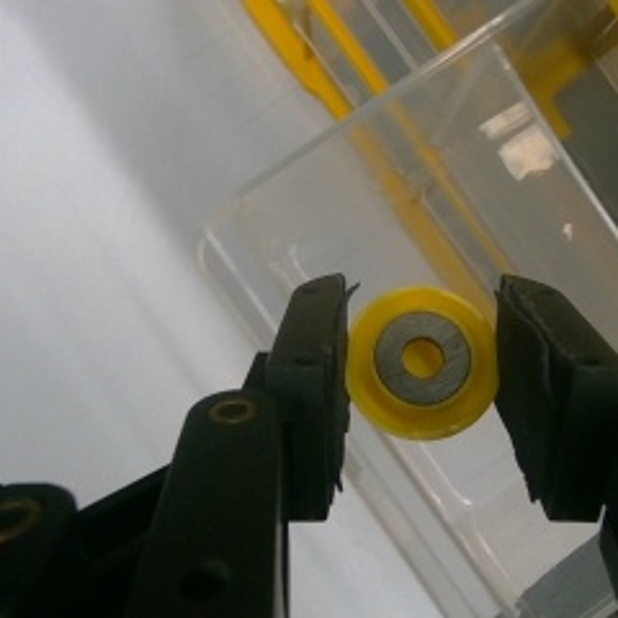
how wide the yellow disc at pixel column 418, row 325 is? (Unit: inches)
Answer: About 0.9 in
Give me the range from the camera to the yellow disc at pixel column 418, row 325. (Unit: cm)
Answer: About 8.7 cm
